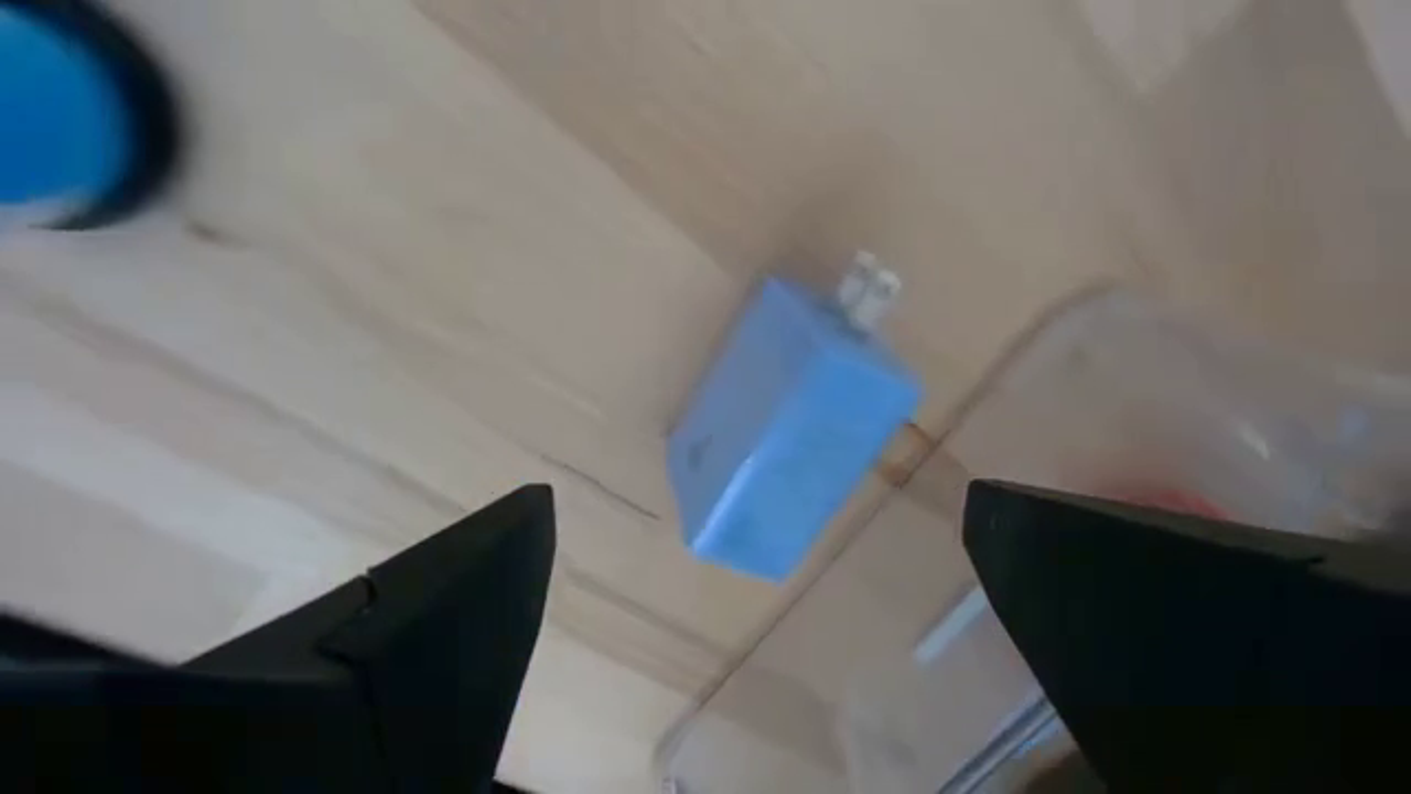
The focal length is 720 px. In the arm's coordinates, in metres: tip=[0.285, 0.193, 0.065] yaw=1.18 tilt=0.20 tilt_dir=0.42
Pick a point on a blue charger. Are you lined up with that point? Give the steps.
Blue charger: pixel (788, 451)
Where the gripper would land: (700, 317)
Error right in the image ≈ 0.012 m
Error up in the image ≈ -0.013 m
Image right, in the arm's axes = (cos(yaw), sin(yaw)) = (cos(1.18), sin(1.18)) = (0.381, 0.925)
Image up, in the arm's axes = (-sin(yaw), cos(yaw)) = (-0.925, 0.381)
Move = error right × image right + error up × image up = 0.012 × (0.381, 0.925) + (-0.013) × (-0.925, 0.381) = (0.017, 0.006) m
New position = tip + move = (0.285, 0.193) + (0.017, 0.006) = (0.302, 0.199) m
Length of the move = √(0.017² + 0.006²) = 0.018 m
Lined up (within 0.02 m)? 0.018 < 0.02, so yes
